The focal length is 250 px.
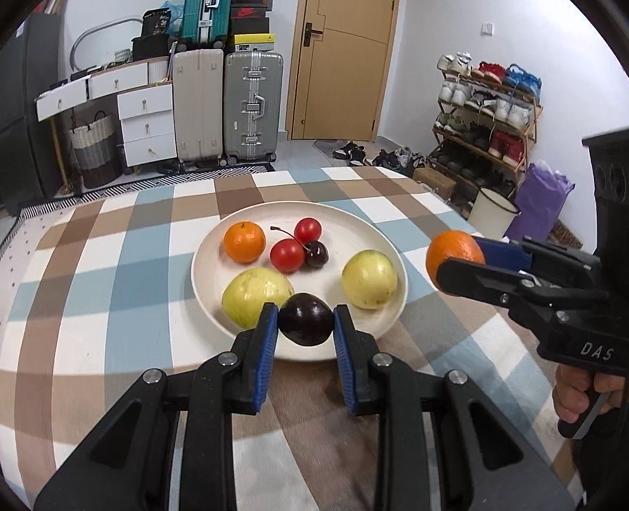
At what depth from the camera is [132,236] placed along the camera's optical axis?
0.321m

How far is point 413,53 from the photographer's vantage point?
2192mm

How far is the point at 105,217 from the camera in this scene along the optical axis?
0.345 metres

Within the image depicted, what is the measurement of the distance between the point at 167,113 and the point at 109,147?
64.8 centimetres

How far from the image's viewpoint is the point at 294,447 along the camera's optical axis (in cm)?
16.5

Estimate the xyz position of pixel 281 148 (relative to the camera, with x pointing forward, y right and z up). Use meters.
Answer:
(2.518, -0.346, 1.144)

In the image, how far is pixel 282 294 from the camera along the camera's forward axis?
0.716ft

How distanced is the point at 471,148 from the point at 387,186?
156.0 cm

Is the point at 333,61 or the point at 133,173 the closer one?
the point at 133,173

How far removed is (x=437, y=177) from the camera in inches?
71.79

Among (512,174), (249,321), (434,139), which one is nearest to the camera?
(249,321)

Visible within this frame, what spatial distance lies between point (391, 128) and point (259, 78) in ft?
7.349

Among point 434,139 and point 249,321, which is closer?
point 249,321

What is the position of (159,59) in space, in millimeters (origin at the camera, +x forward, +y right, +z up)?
(1131, -1109, 1409)

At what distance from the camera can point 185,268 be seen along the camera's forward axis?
29.6cm

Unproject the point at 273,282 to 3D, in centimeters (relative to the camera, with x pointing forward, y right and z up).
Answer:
(21.8, -3.6, -2.4)

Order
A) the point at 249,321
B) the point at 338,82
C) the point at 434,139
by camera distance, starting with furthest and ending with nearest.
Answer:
the point at 338,82, the point at 434,139, the point at 249,321

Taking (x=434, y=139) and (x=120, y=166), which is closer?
(x=120, y=166)

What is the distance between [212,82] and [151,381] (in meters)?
1.966

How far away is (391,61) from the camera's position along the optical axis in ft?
8.329

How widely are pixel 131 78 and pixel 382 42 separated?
292.3 centimetres

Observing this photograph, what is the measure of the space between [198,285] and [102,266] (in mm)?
183

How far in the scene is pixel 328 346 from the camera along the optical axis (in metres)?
0.231
